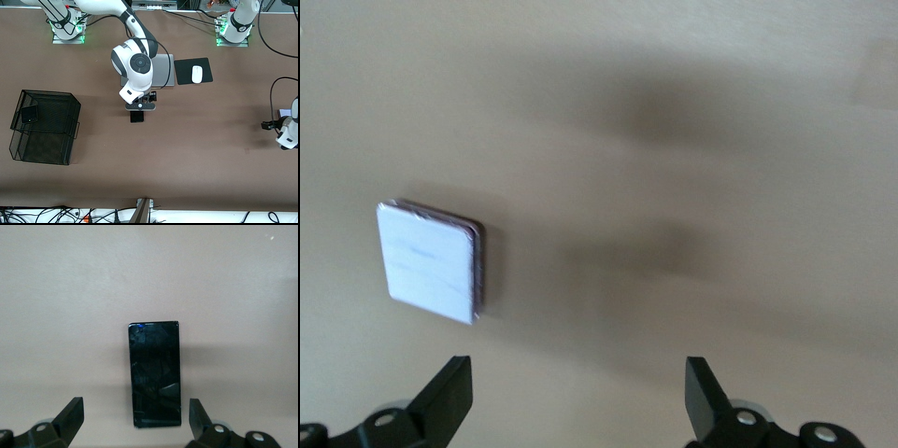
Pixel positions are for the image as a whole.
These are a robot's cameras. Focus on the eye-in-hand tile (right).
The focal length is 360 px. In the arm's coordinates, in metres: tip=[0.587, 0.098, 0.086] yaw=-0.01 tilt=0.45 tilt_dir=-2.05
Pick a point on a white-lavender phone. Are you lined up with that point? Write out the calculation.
White-lavender phone: at (432, 262)
Going straight down, the gripper lands at: (615, 257)
Error right in the image ~ -0.136 m
Error up in the image ~ -0.014 m
Image right, in the arm's axes = (cos(yaw), sin(yaw)) = (cos(-0.01), sin(-0.01)) = (1.000, -0.010)
Image up, in the arm's axes = (-sin(yaw), cos(yaw)) = (0.010, 1.000)
Move = error right * image right + error up * image up = -0.136 * (1.000, -0.010) + (-0.014) * (0.010, 1.000) = (-0.136, -0.013) m
New position = tip + move = (0.587, 0.098) + (-0.136, -0.013) = (0.451, 0.085) m
Length of the move = sqrt((-0.136)**2 + (-0.013)**2) = 0.137 m
Lined up (within 0.02 m)? 0.137 >= 0.02, so no
